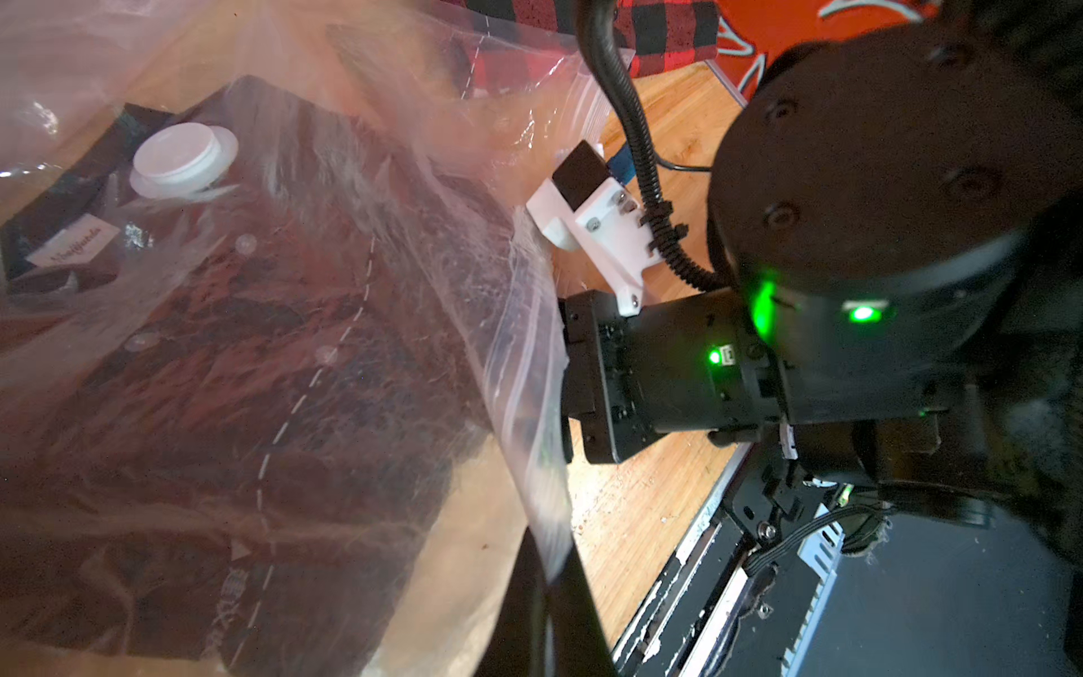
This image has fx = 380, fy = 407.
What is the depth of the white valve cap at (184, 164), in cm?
21.2
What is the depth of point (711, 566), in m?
0.284
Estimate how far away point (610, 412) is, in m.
0.148
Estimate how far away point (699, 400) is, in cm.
14.3
